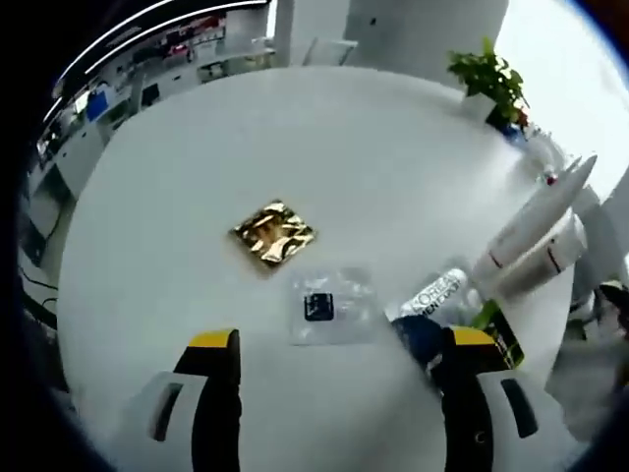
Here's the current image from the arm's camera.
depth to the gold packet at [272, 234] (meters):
0.19
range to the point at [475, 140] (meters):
0.44
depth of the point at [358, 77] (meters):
0.61
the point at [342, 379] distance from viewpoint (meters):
0.13
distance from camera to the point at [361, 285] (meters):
0.17
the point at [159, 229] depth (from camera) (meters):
0.17
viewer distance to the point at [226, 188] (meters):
0.22
